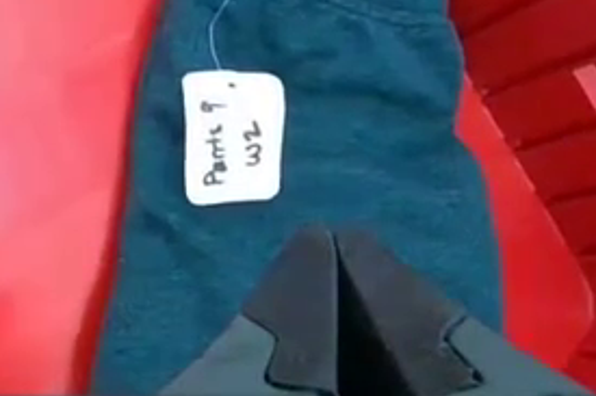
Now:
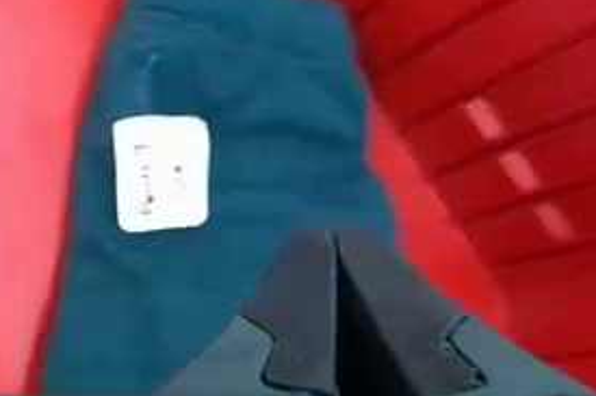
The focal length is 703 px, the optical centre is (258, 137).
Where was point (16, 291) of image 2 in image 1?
[66, 265]
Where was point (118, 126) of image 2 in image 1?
[186, 82]
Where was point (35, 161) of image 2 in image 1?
[89, 118]
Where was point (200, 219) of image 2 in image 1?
[272, 192]
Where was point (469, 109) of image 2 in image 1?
[577, 75]
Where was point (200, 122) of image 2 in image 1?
[274, 80]
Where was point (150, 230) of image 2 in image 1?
[219, 203]
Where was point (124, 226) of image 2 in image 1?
[191, 197]
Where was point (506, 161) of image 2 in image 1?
out of view
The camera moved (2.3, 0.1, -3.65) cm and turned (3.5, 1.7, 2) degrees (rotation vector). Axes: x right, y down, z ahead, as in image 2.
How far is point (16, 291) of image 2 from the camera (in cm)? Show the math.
Same point in image 1: (66, 265)
Lens distortion: small
Corrected for the turn = (66, 265) rotated by (-3.5, -1.7, -2) degrees = (46, 318)
Parallax in x = 46 − 16 = 30 px
Pixels from centre = 46 − 258 = -212 px
Depth = (focal length × move right − pixels from centre × move ahead) ÷ parallax = (703 × 2.3 − (-212) × (-3.65)) ÷ 30 = (1616.9 − 773.8) ÷ 30 = 843.1 ÷ 30 = 28.1 cm
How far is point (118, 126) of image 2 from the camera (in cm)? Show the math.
Same point in image 1: (186, 82)
Lens distortion: small
Corrected for the turn = (186, 82) rotated by (-3.5, -1.7, -2) degrees = (164, 128)
Parallax in x = 164 − 118 = 46 px
Pixels from centre = 164 − 258 = -94 px
Depth = (focal length × move right − pixels from centre × move ahead) ÷ parallax = (703 × 2.3 − (-94) × (-3.65)) ÷ 46 = (1616.9 − 343.1) ÷ 46 = 1273.8 ÷ 46 = 27.7 cm
